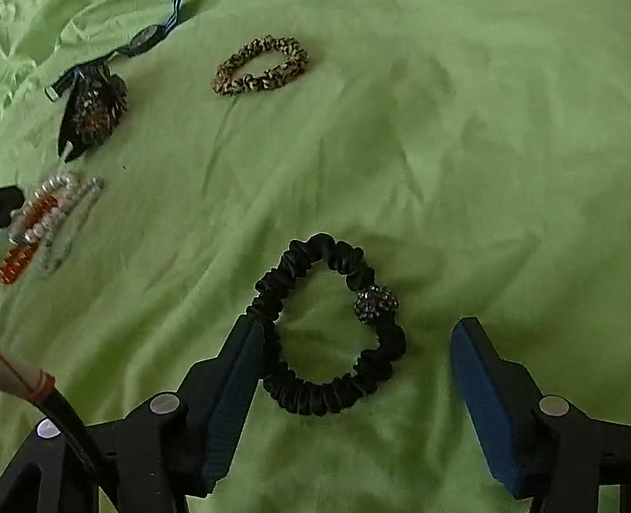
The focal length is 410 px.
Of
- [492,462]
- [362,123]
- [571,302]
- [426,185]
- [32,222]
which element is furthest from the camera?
[32,222]

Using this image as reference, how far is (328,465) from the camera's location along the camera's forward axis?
110 mm

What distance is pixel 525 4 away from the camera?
0.16m

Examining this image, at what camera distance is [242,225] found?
16.0 cm

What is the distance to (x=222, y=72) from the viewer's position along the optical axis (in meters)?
0.23

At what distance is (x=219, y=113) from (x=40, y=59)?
441mm

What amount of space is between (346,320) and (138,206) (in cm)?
14.2

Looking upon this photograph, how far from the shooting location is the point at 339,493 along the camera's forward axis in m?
0.10

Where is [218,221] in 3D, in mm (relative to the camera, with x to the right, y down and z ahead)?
(-43, -15, 178)

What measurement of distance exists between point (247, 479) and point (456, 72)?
0.602 ft

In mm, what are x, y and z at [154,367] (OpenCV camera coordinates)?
(-65, 45, 152)

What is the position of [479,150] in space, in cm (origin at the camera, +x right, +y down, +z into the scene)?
(6.2, -4.0, 14.3)

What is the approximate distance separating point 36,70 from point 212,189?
43.8cm

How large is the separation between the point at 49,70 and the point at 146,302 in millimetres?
431

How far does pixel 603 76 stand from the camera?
0.13m

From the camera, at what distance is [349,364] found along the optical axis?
0.12m

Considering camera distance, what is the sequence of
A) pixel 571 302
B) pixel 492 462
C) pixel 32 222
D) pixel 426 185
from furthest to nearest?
pixel 32 222
pixel 426 185
pixel 571 302
pixel 492 462

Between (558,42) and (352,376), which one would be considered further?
(558,42)

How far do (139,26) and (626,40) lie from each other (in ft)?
1.46

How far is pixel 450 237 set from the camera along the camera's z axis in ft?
0.43

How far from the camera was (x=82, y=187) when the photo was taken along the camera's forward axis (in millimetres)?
253

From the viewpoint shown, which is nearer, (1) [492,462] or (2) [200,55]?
(1) [492,462]

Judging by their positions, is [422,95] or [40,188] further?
[40,188]
